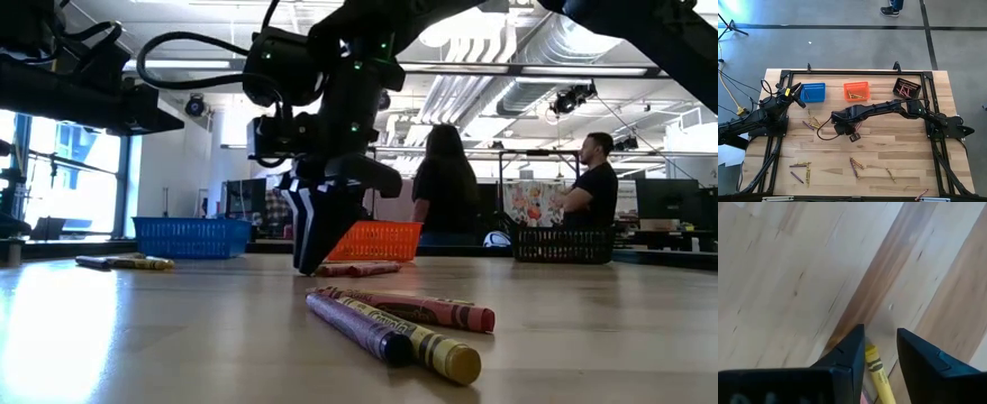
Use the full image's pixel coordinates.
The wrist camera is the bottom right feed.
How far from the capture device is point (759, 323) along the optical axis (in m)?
0.112

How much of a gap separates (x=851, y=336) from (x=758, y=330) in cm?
6.0

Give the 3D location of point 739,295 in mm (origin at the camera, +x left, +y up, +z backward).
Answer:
(65, 4, -110)

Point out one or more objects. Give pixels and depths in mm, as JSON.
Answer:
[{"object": "yellow crayon", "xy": [877, 369], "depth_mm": 111}]

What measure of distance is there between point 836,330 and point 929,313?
58 millimetres

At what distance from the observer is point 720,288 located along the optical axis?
4.34 inches

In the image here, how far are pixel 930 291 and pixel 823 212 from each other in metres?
0.078

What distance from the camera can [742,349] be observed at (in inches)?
4.48

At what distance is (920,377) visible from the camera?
0.070 meters

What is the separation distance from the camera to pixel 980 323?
0.360 ft

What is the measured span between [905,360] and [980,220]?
0.095 meters

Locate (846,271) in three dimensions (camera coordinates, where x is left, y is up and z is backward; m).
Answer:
(0.004, 0.019, -0.108)

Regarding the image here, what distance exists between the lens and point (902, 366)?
9.2 cm

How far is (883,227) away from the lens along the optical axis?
0.105 meters

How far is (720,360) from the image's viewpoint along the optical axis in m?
0.115
